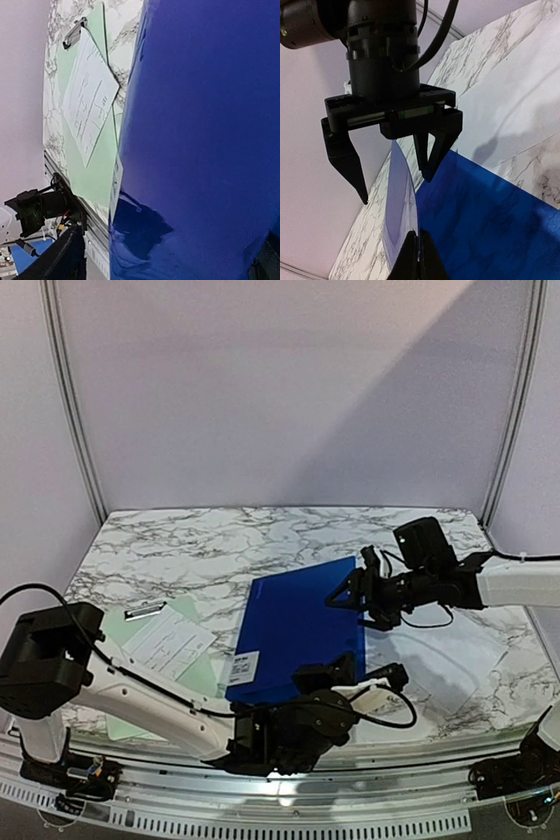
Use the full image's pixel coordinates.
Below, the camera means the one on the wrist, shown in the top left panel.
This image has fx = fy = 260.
Is the pointing axis of your fingers within 0.03 metres of the cover at pixel 238,96?
No.
Advance the TCP 0.092 metres along its approach direction: would it remain short of the cover at pixel 238,96?
Yes.
